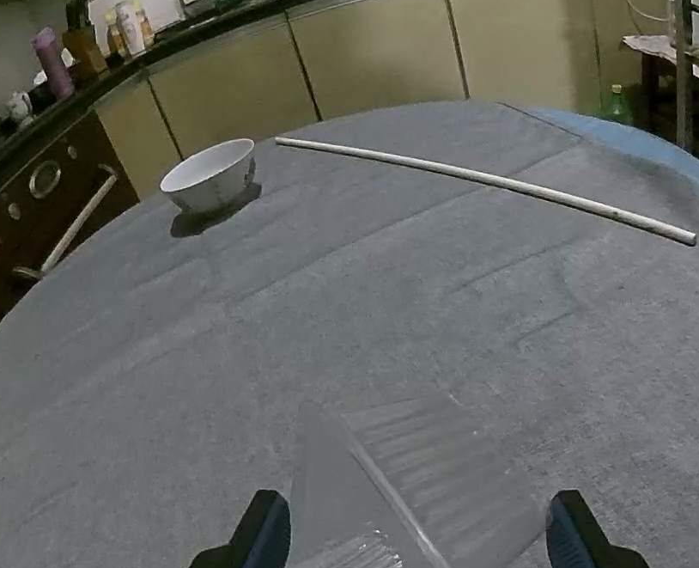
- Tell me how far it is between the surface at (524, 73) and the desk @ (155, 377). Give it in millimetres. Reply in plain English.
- Measured in 3D, the distance from the surface at (524, 73) to the desk @ (155, 377) is 1389 millimetres.
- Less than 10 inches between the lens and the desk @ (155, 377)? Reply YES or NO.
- NO
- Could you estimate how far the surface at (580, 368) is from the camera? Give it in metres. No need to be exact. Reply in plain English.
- Along the camera's viewing axis, the surface at (580, 368) is 0.27 metres out.
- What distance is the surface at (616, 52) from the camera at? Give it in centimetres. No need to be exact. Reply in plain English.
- In camera coordinates, the surface at (616, 52) has a depth of 134 centimetres.
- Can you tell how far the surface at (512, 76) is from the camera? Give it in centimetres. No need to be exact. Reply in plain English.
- In camera coordinates, the surface at (512, 76) has a depth of 140 centimetres.
